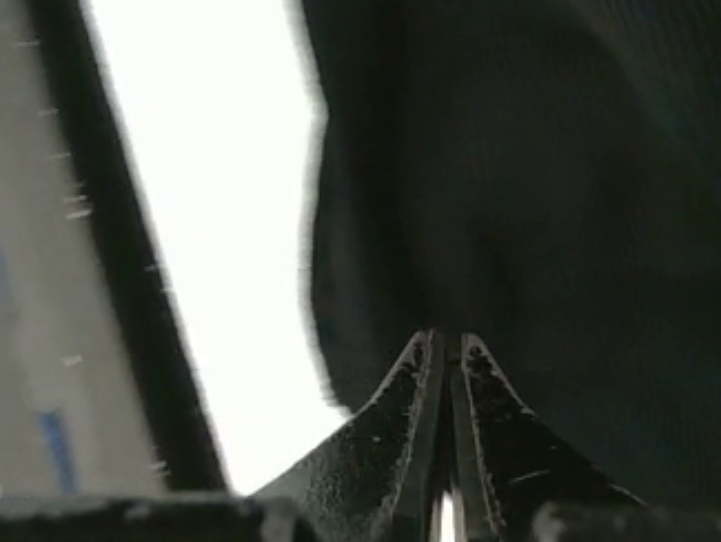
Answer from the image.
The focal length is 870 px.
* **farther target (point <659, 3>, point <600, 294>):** point <600, 294>
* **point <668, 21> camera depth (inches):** 5.3
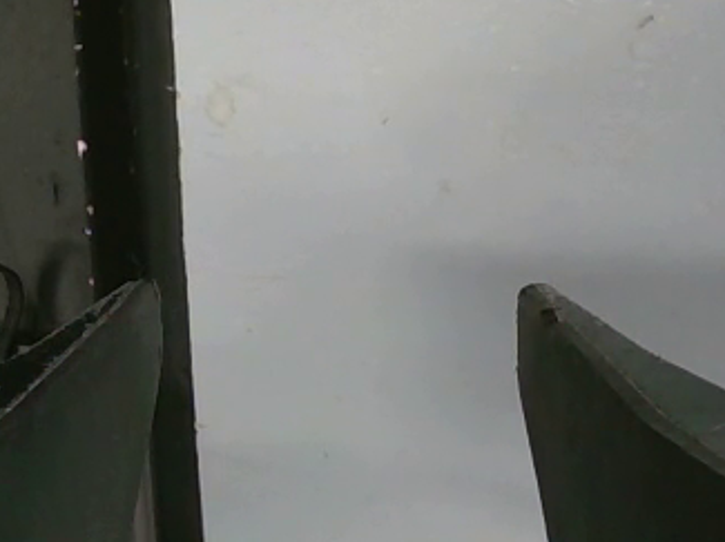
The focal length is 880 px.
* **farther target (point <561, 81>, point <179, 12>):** point <179, 12>
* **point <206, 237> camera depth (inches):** 10.5
